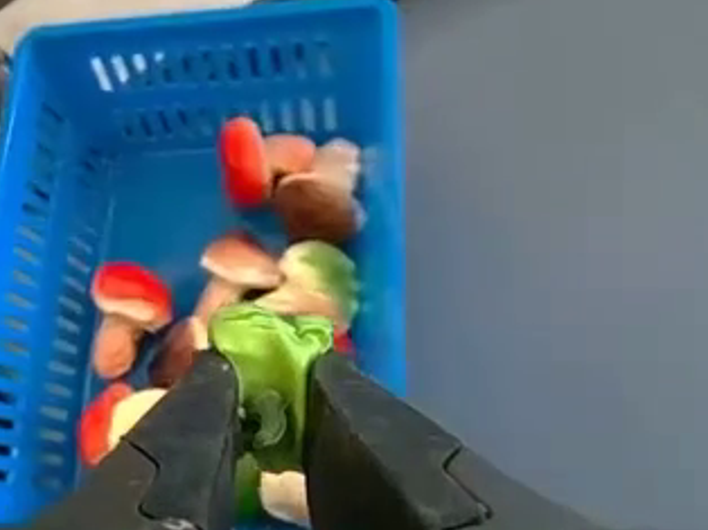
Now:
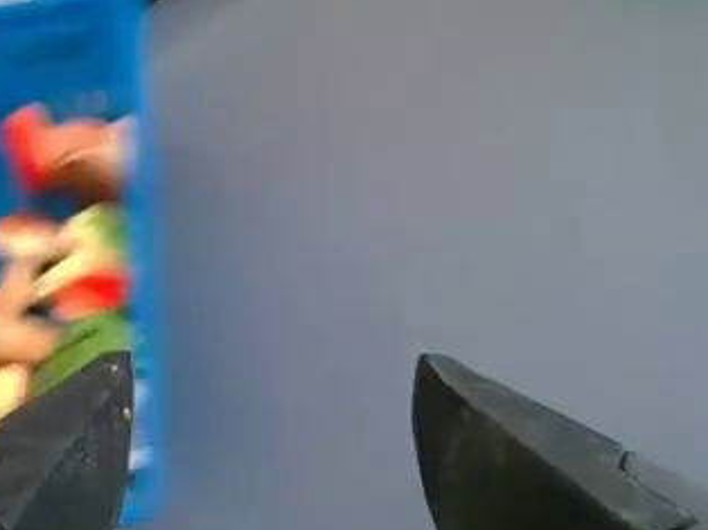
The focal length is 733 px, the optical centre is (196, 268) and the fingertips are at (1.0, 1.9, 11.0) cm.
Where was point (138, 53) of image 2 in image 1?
[394, 72]
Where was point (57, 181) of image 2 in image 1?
[274, 204]
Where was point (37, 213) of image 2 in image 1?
[244, 235]
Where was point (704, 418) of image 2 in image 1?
out of view
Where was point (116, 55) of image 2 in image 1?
[373, 74]
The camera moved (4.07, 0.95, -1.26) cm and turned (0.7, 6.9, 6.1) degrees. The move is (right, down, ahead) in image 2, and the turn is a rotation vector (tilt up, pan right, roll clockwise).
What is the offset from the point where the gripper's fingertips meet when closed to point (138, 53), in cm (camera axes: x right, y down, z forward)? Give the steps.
Match in image 1: (394, 72)
Lens distortion: small
Corrected for the turn = (394, 72) rotated by (-0.7, -6.9, -6.1) degrees = (281, 71)
Shift in x = 281 - 138 = 143 px
Pixels from centre = 281 - 196 = 85 px
Depth = (focal length * move right - pixels from centre * move ahead) / shift = (733 * 4.07 - 85 * (-1.26)) / 143 = (2983.31 - (-107.1)) / 143 = 3090.41 / 143 = 21.6 cm
Right of the camera = (x - centre x) * depth / focal length = (138 - 196) * 21.6 / 733 = -1.7 cm
Down from the camera = (y - centre y) * depth / focal length = (53 - 268) * 21.6 / 733 = -6.3 cm
From the fingertips = (right, down, depth) - fingertips = (-1.7, -6.3, 21.6) - (1.0, 1.9, 11.0) = (-2.7, -8.2, 10.6) cm
Would closing now pinch that exact spot? no
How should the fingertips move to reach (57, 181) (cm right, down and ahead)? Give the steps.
Match in image 1: (274, 204)
Lens distortion: small
Corrected for the turn = (274, 204) rotated by (-0.7, -6.9, -6.1) degrees = (179, 210)
Shift in x = 179 - 57 = 122 px
Pixels from centre = 179 - 196 = -17 px
Depth = (focal length * move right - pixels from centre * move ahead) / shift = (733 * 4.07 - (-17) * (-1.26)) / 122 = (2983.31 - 21.42) / 122 = 2961.89 / 122 = 24.3 cm
Right of the camera = (x - centre x) * depth / focal length = (57 - 196) * 24.3 / 733 = -4.6 cm
Down from the camera = (y - centre y) * depth / focal length = (181 - 268) * 24.3 / 733 = -2.9 cm
From the fingertips = (right, down, depth) - fingertips = (-4.6, -2.9, 24.3) - (1.0, 1.9, 11.0) = (-5.6, -4.8, 13.3) cm
Would closing now pinch that exact spot? no
